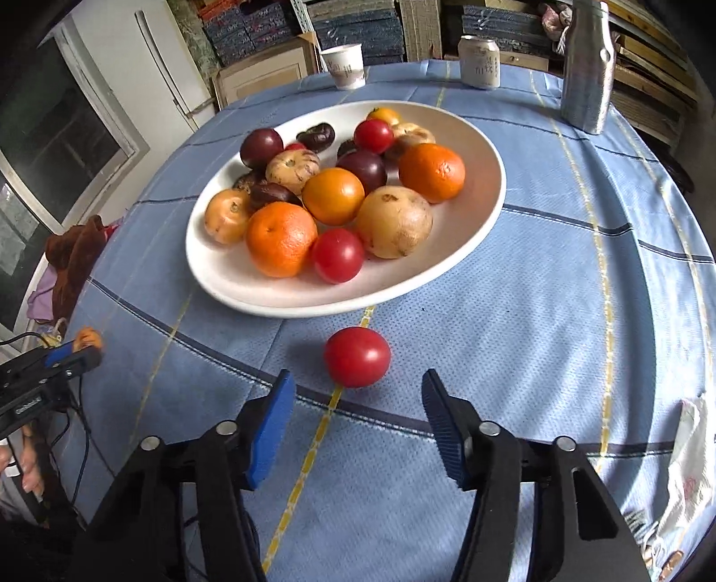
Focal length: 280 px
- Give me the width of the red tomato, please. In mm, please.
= 33
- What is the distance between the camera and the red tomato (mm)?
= 127
